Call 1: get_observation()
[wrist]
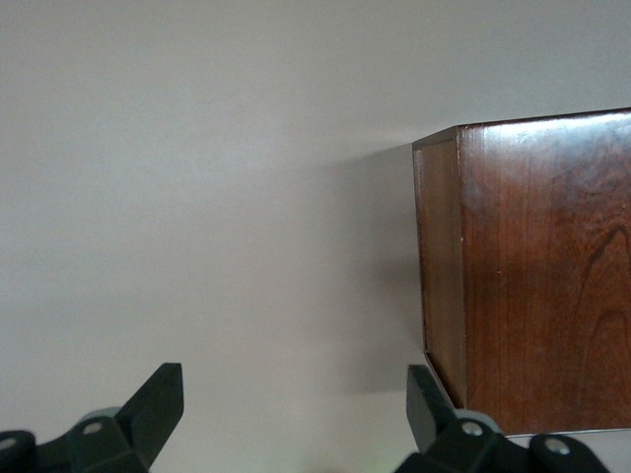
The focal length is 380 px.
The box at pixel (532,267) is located 12.7 inches from the end effector's fingertips.
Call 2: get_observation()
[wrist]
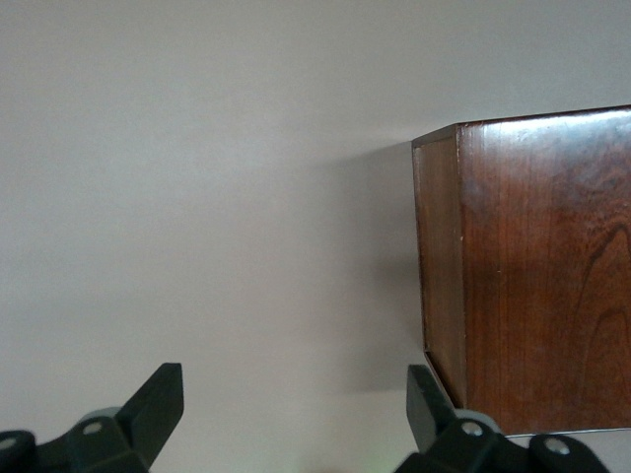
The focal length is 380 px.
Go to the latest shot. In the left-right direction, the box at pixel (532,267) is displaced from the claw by 8.9 inches right.
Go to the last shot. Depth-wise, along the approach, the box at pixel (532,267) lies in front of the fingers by 8.8 inches.
